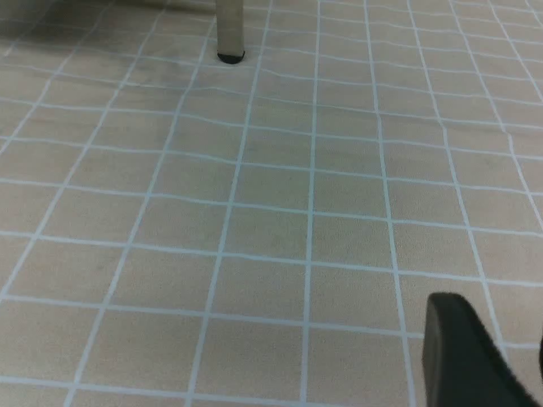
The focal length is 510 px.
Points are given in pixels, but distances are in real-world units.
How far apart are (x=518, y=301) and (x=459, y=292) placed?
3.1 cm

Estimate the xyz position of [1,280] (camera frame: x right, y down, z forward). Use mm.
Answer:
(-130, 37, 253)

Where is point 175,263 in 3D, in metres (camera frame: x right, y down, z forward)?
(-0.050, 0.031, 0.267)

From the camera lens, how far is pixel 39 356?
8.93 inches

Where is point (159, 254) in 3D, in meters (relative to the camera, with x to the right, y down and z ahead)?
(-0.059, 0.027, 0.271)

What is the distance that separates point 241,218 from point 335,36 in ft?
0.791

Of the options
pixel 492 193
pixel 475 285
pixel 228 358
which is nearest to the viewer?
pixel 228 358

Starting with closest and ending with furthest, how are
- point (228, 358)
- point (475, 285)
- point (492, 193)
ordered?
point (228, 358), point (475, 285), point (492, 193)

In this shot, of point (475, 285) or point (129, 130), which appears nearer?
point (475, 285)

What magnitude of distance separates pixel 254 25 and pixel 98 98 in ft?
0.542

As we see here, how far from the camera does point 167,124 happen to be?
1.145 ft

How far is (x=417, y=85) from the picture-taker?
0.411 metres

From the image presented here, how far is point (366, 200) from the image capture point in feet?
1.020

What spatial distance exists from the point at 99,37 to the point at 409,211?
28.7 cm

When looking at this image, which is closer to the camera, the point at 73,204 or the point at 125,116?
the point at 73,204

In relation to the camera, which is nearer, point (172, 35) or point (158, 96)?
point (158, 96)

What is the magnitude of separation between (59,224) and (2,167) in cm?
6.1

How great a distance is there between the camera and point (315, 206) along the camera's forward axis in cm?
30.5

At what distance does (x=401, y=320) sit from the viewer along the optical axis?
0.251 metres

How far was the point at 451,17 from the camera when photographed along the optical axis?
508mm

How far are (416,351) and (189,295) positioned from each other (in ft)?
0.368

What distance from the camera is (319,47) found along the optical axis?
44.1 centimetres

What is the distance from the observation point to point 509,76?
435mm
